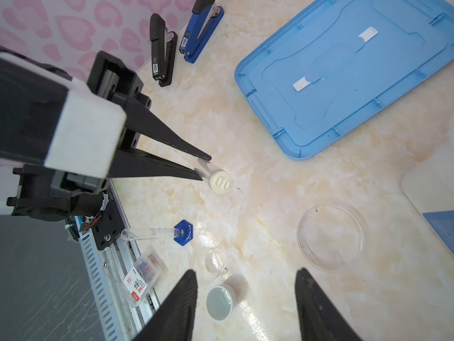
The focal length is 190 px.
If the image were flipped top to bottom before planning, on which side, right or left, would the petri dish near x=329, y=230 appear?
right
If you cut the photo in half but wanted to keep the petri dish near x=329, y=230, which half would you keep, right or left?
right
